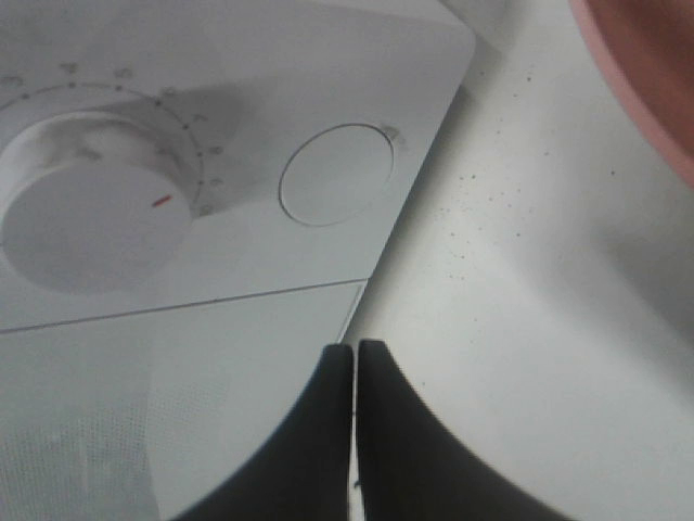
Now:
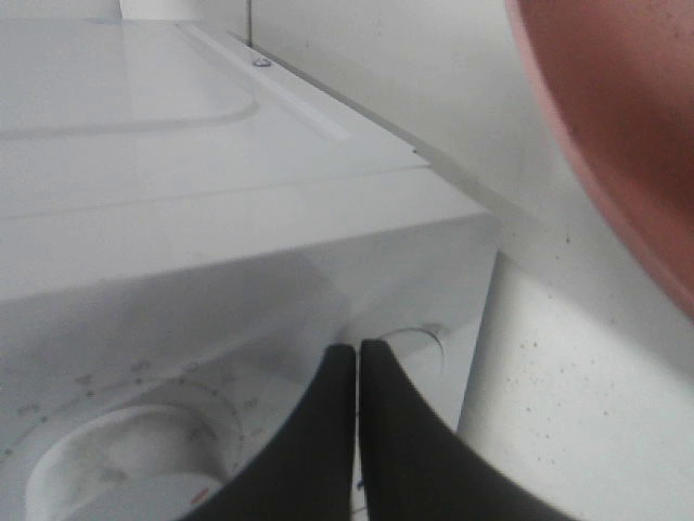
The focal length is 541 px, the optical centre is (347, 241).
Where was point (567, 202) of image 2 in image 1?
[537, 41]
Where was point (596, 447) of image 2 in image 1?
[502, 263]
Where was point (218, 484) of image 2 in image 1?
[179, 197]
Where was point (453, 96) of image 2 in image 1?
out of view
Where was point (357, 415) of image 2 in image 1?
on the gripper
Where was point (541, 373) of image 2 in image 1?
[472, 202]
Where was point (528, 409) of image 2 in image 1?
[453, 234]
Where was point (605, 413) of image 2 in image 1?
[518, 234]
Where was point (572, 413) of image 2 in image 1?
[489, 235]
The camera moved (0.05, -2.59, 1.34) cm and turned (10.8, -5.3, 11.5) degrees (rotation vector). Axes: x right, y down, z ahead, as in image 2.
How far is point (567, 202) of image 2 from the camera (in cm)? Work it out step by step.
Match in image 1: (537, 41)
Lens distortion: small
With the camera's turn undone = (537, 41) rotated by (-10.8, 5.3, -11.5) degrees = (549, 108)
Parallax in y = 108 - 202 = -94 px
Pixels from centre = 108 - 241 = -133 px
Depth = (focal length * move down - pixels from centre * move ahead) / parallax = (541 * (-2.59) - (-133) * 1.34) / (-94) = (-1401.19 - (-178.22)) / (-94) = -1222.97 / (-94) = 13.0 cm
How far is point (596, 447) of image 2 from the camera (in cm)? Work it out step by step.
Match in image 1: (502, 263)
Lens distortion: small
With the camera's turn undone = (502, 263) rotated by (-10.8, 5.3, -11.5) degrees = (573, 330)
Parallax in y = 330 - 447 = -117 px
Pixels from centre = 330 - 241 = 89 px
Depth = (focal length * move down - pixels from centre * move ahead) / parallax = (541 * (-2.59) - 89 * 1.34) / (-117) = (-1401.19 - 119.26) / (-117) = -1520.45 / (-117) = 13.0 cm
